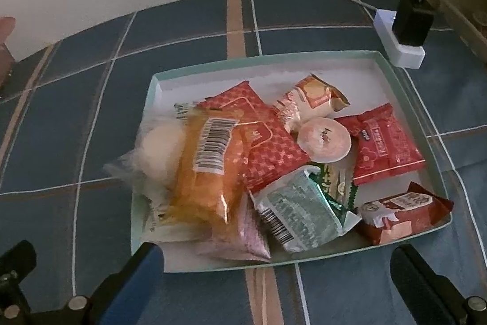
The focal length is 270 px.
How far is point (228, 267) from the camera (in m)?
0.22
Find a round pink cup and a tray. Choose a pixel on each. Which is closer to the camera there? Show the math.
Round pink cup: at (323, 140), depth ≈ 24.2 cm
Tray: at (270, 62), depth ≈ 31.6 cm
Comparison: 24.2 < 31.6
Closer to the camera: round pink cup
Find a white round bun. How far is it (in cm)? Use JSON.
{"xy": [161, 147], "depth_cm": 21.6}
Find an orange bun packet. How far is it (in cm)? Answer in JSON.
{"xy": [205, 176], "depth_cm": 18.2}
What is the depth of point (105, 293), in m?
0.07
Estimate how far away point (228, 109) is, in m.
0.26
